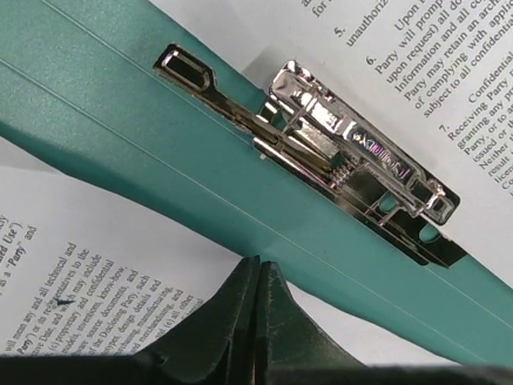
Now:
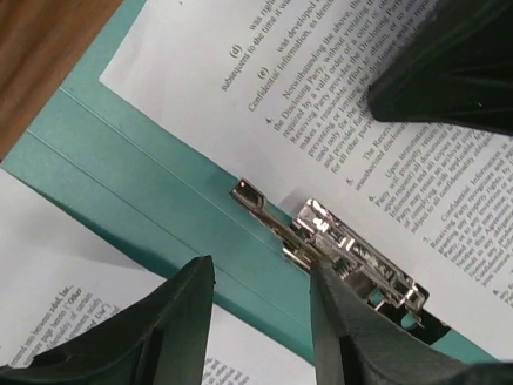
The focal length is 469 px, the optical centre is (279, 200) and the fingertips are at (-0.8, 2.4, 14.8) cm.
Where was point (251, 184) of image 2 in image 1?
[190, 51]
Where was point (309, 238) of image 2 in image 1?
[290, 124]
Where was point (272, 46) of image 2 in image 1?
out of view
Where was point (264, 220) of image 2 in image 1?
[217, 104]
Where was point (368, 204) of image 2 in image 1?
[364, 70]
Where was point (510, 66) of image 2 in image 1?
out of view
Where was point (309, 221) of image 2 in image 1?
[286, 95]
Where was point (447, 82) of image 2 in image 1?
out of view
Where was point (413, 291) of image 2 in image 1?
[439, 196]
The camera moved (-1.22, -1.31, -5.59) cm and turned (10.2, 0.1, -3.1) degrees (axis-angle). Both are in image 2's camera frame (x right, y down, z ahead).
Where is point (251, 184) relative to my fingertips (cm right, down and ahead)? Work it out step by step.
Same point in image 1: (190, 51)
Lens distortion: small
Corrected for the turn = (190, 51) rotated by (-10.2, -0.1, 3.1) degrees = (198, 134)
Disparity in x = 198 - 251 = -53 px
Pixels from centre = 198 - 279 = -81 px
Depth = (focal length * move right - pixels from centre * move ahead) / disparity = (469 * (-1.22) - (-81) * (-5.59)) / (-53) = (-572.18 - 452.79) / (-53) = -1024.97 / (-53) = 19.3 cm
Right of the camera = (x - centre x) * depth / focal length = (251 - 279) * 19.3 / 469 = -1.2 cm
Down from the camera = (y - centre y) * depth / focal length = (184 - 200) * 19.3 / 469 = -0.7 cm
From the fingertips = (right, down, depth) - fingertips = (-1.2, -0.7, 19.3) - (-0.8, 2.4, 14.8) = (-0.4, -3.1, 4.5) cm
Would closing now pinch that exact spot? no
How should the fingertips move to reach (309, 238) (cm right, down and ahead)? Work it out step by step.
Same point in image 1: (290, 124)
Lens distortion: small
Corrected for the turn = (290, 124) rotated by (-10.2, -0.1, 3.1) degrees = (291, 209)
Disparity in y = 209 - 238 = -29 px
Pixels from centre = 209 - 200 = 9 px
Depth = (focal length * move down - pixels from centre * move ahead) / disparity = (469 * (-1.31) - 9 * (-5.59)) / (-29) = (-614.39 - (-50.31)) / (-29) = -564.08 / (-29) = 19.5 cm
Right of the camera = (x - centre x) * depth / focal length = (309 - 279) * 19.5 / 469 = 1.2 cm
Down from the camera = (y - centre y) * depth / focal length = (238 - 200) * 19.5 / 469 = 1.6 cm
From the fingertips = (right, down, depth) - fingertips = (1.2, 1.6, 19.5) - (-0.8, 2.4, 14.8) = (2.0, -0.8, 4.7) cm
Would closing now pinch that exact spot? no
